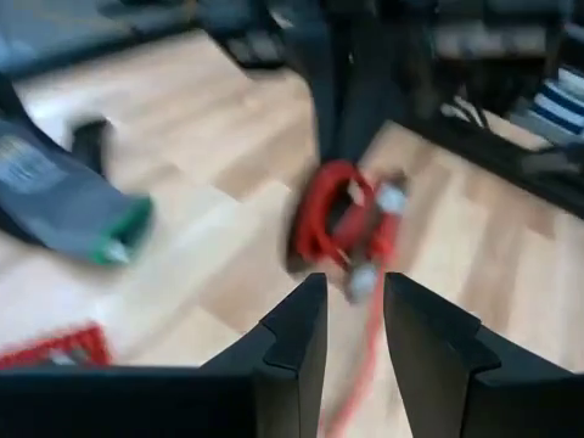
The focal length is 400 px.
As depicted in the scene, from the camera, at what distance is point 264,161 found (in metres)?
0.43

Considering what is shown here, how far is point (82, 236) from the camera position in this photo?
282 mm

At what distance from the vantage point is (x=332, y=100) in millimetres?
193

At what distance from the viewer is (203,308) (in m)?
0.29

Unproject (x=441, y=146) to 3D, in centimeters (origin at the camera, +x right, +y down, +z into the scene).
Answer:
(20.3, -9.8, 52.6)

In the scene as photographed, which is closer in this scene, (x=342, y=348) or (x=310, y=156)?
(x=342, y=348)

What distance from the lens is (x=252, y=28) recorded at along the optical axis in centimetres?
22.3

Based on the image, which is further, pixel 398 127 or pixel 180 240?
pixel 398 127

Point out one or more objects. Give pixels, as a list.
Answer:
- cord [365,364]

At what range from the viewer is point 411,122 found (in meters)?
0.54

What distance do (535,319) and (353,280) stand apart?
26.7cm

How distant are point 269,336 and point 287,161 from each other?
0.38 meters

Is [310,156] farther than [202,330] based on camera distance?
Yes

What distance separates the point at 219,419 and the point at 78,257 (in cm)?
28.4

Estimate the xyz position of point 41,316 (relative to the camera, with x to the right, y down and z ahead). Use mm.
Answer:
(-163, 64, 262)

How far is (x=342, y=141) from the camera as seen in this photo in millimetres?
190

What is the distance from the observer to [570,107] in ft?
8.40

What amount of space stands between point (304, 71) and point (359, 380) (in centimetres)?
20.6
